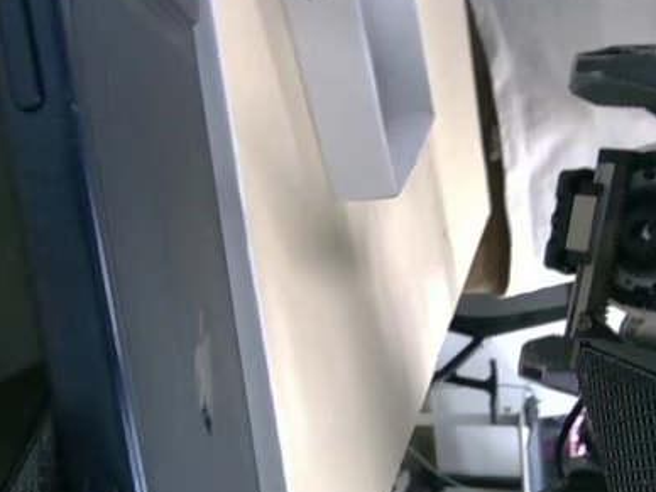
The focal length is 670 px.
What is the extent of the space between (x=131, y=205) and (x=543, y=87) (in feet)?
2.388

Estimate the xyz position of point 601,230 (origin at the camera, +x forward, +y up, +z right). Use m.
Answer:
(0.226, 0.005, 0.090)

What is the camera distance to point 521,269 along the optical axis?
2.513ft

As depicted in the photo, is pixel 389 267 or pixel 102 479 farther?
pixel 389 267

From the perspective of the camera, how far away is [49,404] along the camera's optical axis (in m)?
0.069

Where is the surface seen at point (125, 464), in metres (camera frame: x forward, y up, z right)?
(0.067, -0.023, -0.021)

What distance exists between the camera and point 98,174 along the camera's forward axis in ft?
0.230

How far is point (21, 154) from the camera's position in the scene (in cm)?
6.8

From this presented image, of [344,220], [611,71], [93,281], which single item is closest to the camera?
[93,281]

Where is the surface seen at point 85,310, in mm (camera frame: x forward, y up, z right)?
(65, -6, -24)

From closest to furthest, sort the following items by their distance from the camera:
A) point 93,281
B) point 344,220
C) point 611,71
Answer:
1. point 93,281
2. point 611,71
3. point 344,220

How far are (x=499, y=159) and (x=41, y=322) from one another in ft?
2.375

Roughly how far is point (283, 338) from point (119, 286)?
154 millimetres

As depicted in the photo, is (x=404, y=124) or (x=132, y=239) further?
(x=404, y=124)

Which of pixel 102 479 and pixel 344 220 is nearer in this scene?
pixel 102 479

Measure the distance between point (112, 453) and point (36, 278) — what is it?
2.0cm

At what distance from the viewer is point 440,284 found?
459 millimetres

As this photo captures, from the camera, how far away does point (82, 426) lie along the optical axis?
66 millimetres

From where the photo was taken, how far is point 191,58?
0.147 m

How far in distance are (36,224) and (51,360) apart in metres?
0.014

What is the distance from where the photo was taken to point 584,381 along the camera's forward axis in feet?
0.332

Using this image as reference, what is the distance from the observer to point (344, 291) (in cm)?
27.7

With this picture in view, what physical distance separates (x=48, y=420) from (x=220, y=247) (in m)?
0.086
